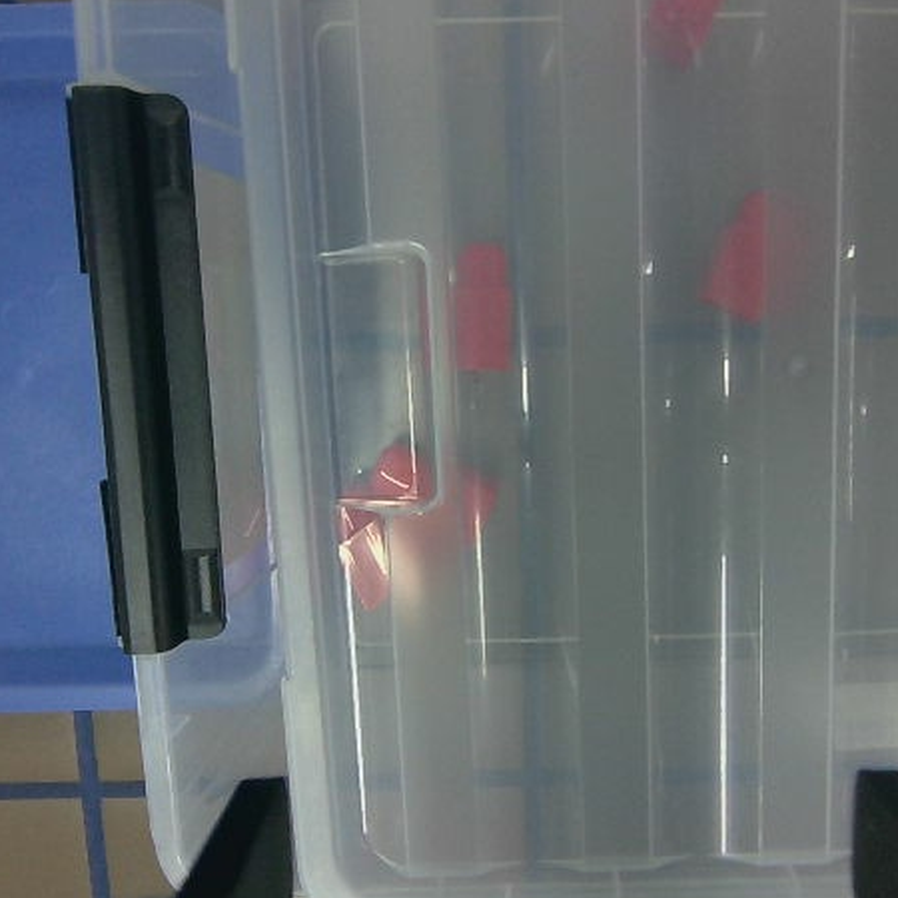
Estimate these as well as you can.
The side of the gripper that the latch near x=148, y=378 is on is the left.
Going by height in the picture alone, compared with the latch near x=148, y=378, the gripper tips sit lower.
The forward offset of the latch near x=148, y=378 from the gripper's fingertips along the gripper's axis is 14.0 centimeters.
